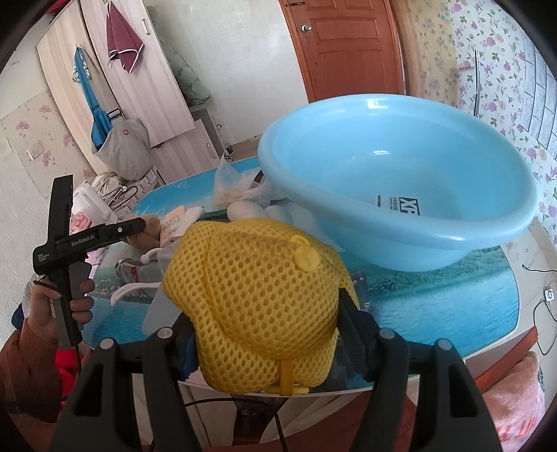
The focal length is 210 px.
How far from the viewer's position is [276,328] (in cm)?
8.5

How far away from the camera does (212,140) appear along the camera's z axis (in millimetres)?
1209

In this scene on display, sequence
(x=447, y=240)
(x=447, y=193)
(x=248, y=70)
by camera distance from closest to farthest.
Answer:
1. (x=447, y=240)
2. (x=447, y=193)
3. (x=248, y=70)

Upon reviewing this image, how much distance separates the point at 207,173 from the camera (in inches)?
15.36

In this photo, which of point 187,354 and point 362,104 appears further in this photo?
point 362,104

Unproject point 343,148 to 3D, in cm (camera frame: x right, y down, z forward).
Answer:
(8.2, -10.5, 23.8)

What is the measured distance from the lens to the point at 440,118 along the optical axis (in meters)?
0.178

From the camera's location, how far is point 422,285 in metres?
0.143

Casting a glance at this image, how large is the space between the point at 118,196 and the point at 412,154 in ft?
3.668

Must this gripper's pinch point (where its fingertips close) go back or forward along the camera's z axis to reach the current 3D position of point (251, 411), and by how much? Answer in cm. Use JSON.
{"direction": "forward", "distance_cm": 4.1}

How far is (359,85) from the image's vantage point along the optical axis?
1.400m

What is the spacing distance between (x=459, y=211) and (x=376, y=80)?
6.065 ft

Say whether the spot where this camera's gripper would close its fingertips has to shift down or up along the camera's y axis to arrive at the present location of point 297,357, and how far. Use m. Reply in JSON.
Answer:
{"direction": "down", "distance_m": 0.022}

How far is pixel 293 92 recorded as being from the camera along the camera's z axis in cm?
138.2

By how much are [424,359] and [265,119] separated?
68.23 inches

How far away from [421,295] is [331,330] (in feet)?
0.326

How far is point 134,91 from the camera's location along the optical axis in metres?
0.659

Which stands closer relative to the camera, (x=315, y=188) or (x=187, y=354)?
(x=187, y=354)

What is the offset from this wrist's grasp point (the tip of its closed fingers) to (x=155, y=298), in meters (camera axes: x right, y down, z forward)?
(-0.109, 0.022, 0.035)

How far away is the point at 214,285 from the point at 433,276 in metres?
0.171

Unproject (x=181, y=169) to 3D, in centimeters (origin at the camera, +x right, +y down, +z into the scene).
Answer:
(-52.3, -35.7, 106.3)

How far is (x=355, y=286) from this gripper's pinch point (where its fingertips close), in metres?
0.072

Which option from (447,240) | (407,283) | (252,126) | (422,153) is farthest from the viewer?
(252,126)

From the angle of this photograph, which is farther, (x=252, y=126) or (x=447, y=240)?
(x=252, y=126)

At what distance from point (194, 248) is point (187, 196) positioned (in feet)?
0.943

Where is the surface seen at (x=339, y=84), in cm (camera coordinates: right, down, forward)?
(51.2, -122.2, 137.5)

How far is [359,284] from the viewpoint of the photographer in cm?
16.3
